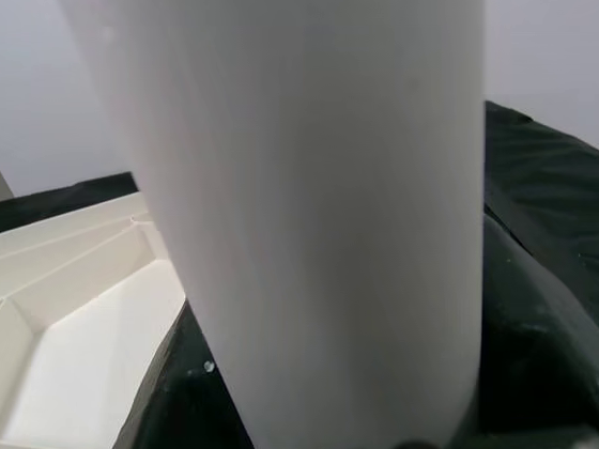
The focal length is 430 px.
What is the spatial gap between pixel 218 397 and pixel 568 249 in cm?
24.6

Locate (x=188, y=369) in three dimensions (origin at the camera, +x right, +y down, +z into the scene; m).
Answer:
(-0.015, 0.020, 0.060)

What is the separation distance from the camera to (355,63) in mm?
46

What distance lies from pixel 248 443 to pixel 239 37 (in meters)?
0.055

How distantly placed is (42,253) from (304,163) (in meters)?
0.296

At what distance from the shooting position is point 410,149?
0.052m

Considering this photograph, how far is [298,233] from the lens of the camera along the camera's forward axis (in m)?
0.054

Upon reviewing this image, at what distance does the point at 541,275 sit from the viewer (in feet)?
0.219

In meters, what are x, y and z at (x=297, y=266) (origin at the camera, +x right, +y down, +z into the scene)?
(0.000, 0.005, 0.056)

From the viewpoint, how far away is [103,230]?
30.6 centimetres

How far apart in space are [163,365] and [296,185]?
0.109ft

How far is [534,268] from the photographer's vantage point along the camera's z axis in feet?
0.223

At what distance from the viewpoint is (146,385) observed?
0.215ft

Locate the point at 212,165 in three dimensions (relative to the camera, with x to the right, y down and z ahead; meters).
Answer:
(-0.010, -0.007, 0.051)

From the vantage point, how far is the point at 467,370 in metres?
0.061

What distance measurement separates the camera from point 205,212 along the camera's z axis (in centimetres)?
5.5
